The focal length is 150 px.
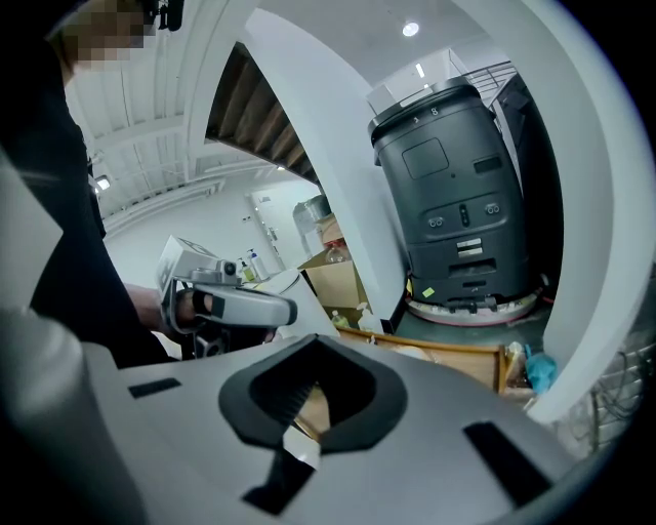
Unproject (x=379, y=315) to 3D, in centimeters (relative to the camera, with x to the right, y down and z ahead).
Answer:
(33.0, 29.6, 81.0)

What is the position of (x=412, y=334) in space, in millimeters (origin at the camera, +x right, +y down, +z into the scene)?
(497, 392, 723)

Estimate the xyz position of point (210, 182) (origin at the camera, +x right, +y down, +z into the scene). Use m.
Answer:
(-2.005, -1.467, 2.304)

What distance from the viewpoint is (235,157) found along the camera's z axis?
2.211 metres

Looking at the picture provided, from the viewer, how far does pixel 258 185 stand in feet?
10.785

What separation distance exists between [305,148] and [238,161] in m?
2.539

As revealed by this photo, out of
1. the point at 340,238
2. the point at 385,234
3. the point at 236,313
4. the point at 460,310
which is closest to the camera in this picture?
the point at 236,313

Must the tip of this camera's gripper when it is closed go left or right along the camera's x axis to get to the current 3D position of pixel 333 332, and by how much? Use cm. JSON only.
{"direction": "right", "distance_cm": 4.6}

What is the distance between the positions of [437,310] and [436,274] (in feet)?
0.656

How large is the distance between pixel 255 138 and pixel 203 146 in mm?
721

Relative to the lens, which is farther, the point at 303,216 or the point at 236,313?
the point at 303,216

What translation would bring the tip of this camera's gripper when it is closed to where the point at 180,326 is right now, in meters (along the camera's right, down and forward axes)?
(-0.146, 0.017, 0.022)

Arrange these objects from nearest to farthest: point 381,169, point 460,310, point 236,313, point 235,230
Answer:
1. point 236,313
2. point 460,310
3. point 381,169
4. point 235,230

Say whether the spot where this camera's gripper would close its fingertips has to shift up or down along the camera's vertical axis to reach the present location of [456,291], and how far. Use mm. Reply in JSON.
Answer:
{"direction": "down", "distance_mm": 82}

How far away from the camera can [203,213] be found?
255.4 cm

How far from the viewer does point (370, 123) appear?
0.494m

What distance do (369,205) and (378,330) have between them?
25.28 inches

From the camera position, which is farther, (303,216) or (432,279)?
(303,216)

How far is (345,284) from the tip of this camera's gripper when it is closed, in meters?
0.756

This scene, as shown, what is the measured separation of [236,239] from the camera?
2908mm

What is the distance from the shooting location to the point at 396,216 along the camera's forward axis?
1013 millimetres

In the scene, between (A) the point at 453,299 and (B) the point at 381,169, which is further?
(B) the point at 381,169

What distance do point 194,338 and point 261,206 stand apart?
365.3cm

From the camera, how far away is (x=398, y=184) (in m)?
0.598

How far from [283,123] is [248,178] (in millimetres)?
2011

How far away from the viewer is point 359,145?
82.2 cm

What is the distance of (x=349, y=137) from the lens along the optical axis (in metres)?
0.754
